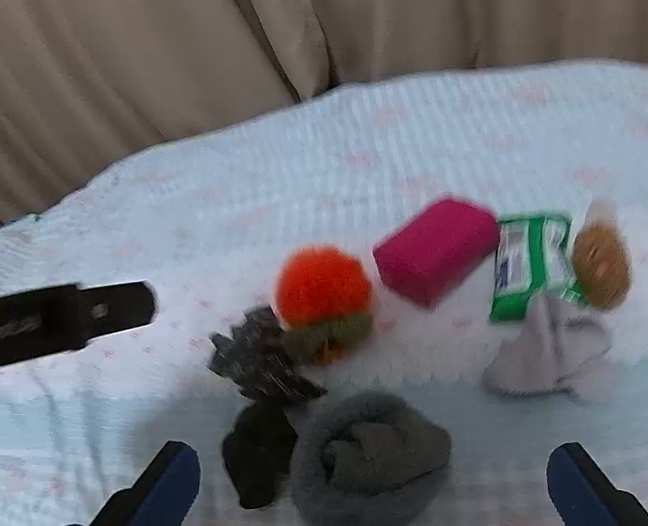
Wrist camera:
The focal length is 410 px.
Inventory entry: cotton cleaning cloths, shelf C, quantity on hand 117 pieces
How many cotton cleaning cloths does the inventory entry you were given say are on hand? The entry lists 117 pieces on hand.
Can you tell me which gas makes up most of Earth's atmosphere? Nitrogen makes up most of Earth's atmosphere, at about 78 percent.
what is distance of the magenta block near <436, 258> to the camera Approximately 299 millimeters.
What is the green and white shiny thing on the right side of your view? It looks like a small wrapped packet with a printed label.
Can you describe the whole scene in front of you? I see a group of small, mostly soft-looking items lying on a pale blue and white patterned cloth, with a tan curtain-like fabric behind it. Dark gripper fingers show at the lower edge of my view, and a black object pokes in from the left.
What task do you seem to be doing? Probably picking up or sorting small items.
